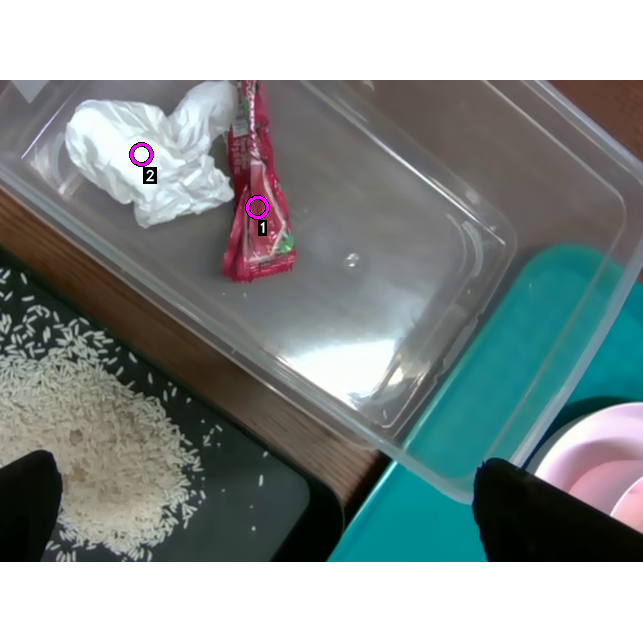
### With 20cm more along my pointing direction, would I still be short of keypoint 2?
Nope.

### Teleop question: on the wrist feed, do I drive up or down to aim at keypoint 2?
Up.

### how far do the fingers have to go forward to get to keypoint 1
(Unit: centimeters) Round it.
18cm.

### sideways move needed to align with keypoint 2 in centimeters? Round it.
Left by 6cm.

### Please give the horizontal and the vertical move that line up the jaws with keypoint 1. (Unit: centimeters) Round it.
Left by 1cm, up by 2cm.

